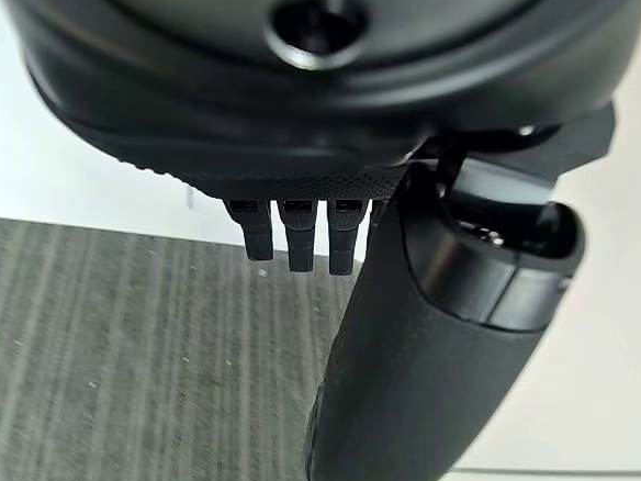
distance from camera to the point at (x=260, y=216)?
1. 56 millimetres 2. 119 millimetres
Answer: 2.
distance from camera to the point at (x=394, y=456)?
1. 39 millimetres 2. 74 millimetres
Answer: 2.
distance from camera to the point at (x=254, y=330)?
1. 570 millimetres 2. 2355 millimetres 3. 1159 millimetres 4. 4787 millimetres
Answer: 1.
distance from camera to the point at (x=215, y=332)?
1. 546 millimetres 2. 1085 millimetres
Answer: 1.
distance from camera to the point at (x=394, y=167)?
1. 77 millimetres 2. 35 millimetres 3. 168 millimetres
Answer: 1.
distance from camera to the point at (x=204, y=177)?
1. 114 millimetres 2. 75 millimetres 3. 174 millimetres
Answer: 2.
